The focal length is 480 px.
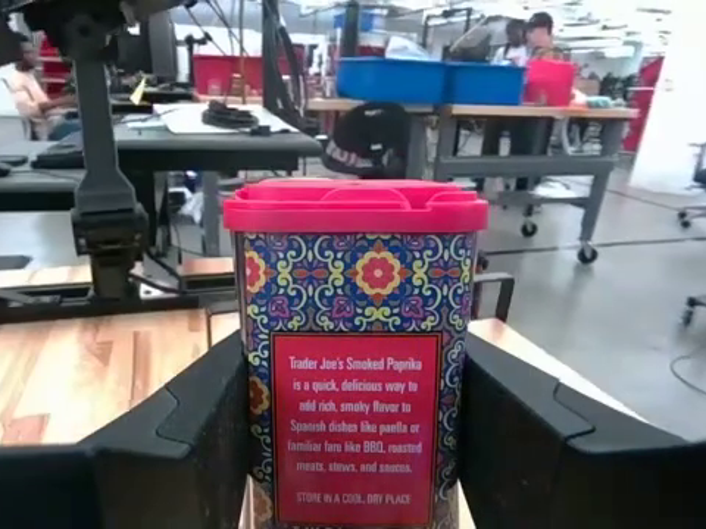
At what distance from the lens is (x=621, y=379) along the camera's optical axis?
2.157 metres

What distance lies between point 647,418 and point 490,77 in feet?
5.827

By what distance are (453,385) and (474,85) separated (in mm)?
2798

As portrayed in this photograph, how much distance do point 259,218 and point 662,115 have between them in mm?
5690

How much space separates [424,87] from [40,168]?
78.97 inches

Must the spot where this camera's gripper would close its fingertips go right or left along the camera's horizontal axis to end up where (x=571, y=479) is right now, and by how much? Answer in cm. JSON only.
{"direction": "right", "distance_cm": 2.8}

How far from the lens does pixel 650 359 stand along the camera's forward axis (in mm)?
2327

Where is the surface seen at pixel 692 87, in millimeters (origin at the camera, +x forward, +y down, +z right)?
(4538, -1567, 2976)

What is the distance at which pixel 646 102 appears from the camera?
5.200 meters

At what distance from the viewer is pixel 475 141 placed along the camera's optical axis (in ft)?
10.351

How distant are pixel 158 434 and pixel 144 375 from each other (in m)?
0.486

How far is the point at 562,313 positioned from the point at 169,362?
8.356 ft

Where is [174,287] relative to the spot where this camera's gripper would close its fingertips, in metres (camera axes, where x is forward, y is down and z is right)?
(0.547, 0.014, -0.253)

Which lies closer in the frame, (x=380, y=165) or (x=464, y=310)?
(x=464, y=310)

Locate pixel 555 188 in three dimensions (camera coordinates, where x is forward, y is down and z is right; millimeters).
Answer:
(3601, -545, 1439)

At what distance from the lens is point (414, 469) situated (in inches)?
3.41

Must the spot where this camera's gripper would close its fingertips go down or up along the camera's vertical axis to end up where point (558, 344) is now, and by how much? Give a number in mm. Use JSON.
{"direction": "down", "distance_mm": 364}

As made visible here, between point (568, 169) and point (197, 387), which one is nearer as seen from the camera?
point (197, 387)

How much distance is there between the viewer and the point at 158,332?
57.3 cm

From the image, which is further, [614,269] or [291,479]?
[614,269]

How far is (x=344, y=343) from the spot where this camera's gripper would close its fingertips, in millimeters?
28

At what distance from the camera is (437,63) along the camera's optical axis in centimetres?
249.1

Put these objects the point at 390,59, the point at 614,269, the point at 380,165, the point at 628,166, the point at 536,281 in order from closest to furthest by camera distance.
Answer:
1. the point at 390,59
2. the point at 380,165
3. the point at 536,281
4. the point at 614,269
5. the point at 628,166

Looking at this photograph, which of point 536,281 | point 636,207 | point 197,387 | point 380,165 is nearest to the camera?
point 197,387

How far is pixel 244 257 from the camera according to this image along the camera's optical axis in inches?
3.18

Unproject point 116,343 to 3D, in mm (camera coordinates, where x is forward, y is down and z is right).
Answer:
(543, 94, -281)

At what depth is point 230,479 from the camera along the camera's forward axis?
7.6 centimetres
